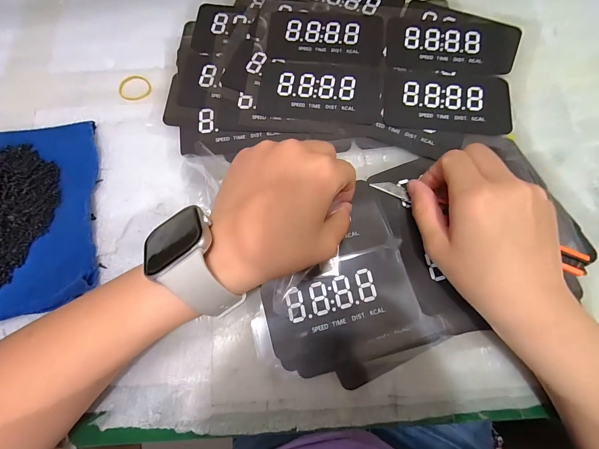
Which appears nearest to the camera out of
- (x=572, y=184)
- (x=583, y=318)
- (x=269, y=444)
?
(x=583, y=318)

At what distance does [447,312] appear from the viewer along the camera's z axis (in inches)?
8.73

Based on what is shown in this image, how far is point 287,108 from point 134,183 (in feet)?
0.496

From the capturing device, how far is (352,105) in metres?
0.265

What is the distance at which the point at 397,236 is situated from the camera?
23.9cm

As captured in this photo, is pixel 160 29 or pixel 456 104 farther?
pixel 160 29

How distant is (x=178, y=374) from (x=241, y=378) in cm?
4.6

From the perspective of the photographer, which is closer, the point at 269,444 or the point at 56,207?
the point at 56,207

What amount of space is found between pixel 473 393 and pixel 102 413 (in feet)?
0.910

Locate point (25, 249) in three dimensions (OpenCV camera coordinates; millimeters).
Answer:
(-227, 21, 241)

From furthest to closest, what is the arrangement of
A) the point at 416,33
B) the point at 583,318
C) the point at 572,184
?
the point at 416,33 > the point at 572,184 > the point at 583,318

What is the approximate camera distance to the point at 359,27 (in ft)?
0.934

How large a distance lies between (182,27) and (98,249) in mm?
230

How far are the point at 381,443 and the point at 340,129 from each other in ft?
1.210

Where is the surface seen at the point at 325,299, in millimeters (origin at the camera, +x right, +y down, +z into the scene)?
(20, 59, 227)

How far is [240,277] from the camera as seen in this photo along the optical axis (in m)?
0.161

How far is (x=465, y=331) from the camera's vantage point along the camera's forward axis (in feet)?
0.722

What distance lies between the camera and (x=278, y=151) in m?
0.171

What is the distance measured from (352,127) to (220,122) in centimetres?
12.0

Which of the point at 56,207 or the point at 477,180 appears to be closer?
the point at 477,180

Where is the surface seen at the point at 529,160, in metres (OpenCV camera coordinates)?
(0.201, -0.056, 0.253)

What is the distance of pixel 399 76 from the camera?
0.272 metres

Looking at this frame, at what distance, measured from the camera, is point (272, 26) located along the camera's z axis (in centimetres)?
28.8
